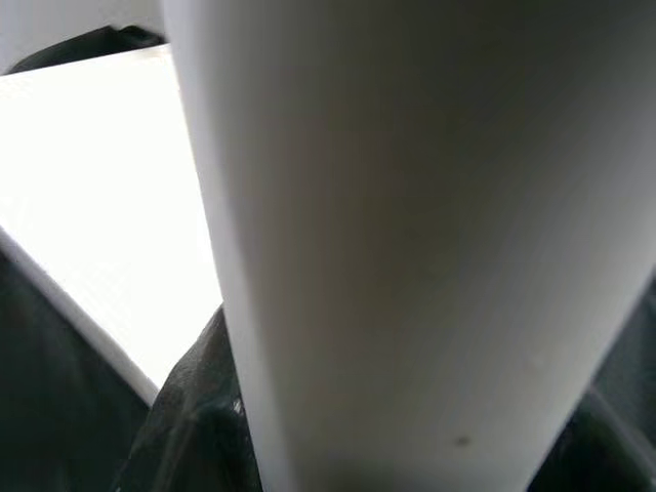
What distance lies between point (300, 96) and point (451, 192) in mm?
21

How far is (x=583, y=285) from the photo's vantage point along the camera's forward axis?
5.7 centimetres

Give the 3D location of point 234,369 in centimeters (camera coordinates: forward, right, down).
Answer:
(6.4, -1.5, 2.0)

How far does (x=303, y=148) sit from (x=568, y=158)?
0.101 ft

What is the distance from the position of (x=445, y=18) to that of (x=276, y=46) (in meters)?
0.018

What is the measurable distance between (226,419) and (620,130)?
0.062m

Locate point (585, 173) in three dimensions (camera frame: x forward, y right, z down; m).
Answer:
(0.049, 0.030, -0.008)

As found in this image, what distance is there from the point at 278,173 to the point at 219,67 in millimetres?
15

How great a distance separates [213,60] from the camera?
5.0 centimetres

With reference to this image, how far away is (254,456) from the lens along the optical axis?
0.063 m

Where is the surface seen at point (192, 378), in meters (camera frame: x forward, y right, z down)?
(0.063, -0.021, 0.021)

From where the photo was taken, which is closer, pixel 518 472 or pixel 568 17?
pixel 568 17

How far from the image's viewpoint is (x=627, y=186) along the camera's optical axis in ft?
0.164

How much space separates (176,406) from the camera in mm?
61

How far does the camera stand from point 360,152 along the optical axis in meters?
0.049

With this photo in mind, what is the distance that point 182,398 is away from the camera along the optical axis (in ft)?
0.201

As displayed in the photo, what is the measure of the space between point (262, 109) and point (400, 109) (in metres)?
0.017

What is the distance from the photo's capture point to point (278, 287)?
0.060m

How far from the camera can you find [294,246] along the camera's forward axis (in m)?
0.056
